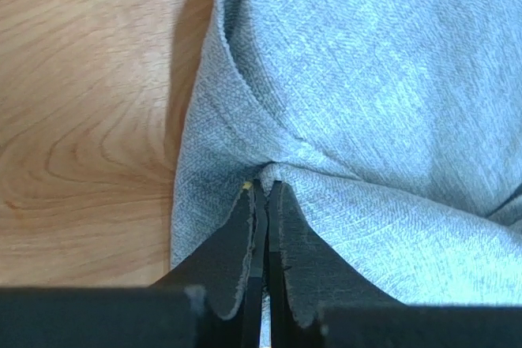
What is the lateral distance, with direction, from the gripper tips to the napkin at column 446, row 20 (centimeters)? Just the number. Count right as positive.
6.1
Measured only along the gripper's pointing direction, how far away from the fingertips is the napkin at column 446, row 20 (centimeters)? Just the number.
6.3
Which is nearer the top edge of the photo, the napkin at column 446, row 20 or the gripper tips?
the napkin at column 446, row 20
